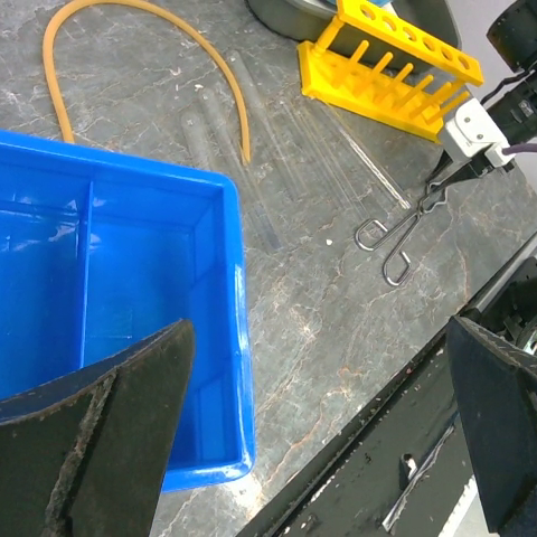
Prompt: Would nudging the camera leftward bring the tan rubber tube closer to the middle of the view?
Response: yes

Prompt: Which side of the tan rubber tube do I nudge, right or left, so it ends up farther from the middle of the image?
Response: right

